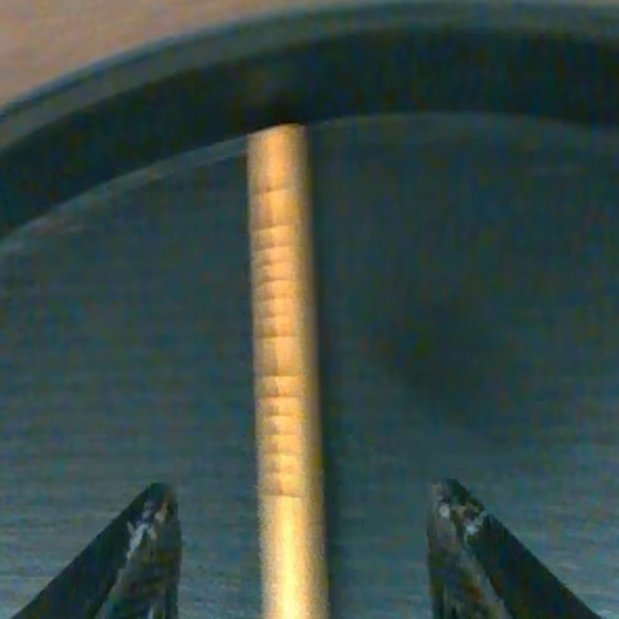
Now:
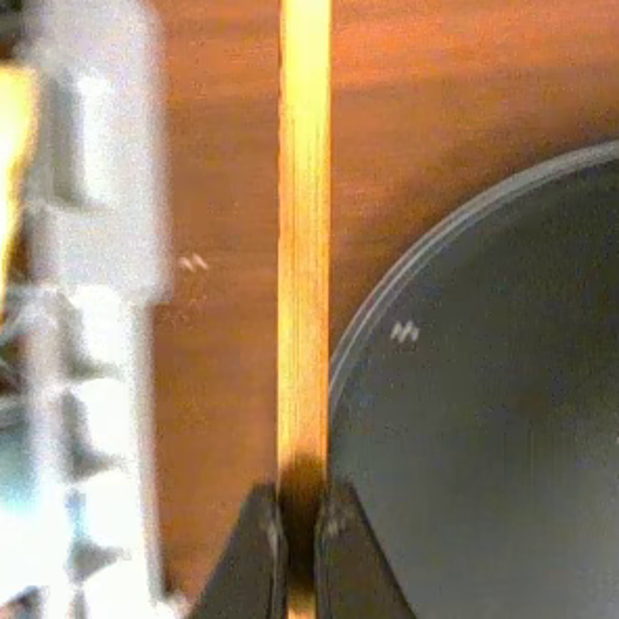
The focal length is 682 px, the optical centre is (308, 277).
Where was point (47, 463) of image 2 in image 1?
out of view
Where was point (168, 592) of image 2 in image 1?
out of view
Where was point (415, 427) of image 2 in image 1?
out of view
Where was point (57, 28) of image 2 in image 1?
out of view
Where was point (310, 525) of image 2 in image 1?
on the gripper
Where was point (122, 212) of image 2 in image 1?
out of view
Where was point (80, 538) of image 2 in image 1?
out of view
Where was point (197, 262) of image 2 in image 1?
out of view
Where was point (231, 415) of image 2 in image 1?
out of view
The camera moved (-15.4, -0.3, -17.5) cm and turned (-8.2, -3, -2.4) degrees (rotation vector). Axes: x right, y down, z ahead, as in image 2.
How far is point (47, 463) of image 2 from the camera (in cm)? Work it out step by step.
In image 1: out of view, so can't triangulate
Depth ≈ 25.5 cm
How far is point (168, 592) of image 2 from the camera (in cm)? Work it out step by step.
In image 1: out of view, so can't triangulate
Depth ≈ 34.5 cm
